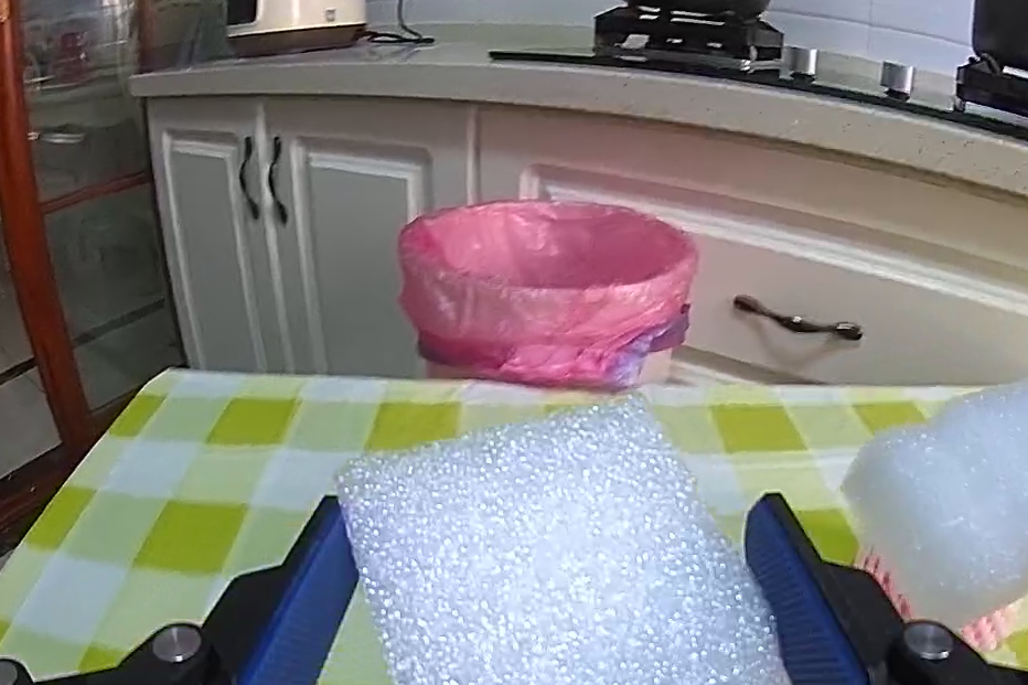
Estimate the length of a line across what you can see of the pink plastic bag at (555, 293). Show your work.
True span ≈ 21.4 cm
Edge pixels: (404, 281), (686, 304)
Apparent span = sqrt((686 - 404)^2 + (304 - 281)^2) = 283 px
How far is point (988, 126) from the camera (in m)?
0.52
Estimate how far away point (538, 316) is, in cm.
46.1
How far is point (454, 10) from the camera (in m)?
1.30
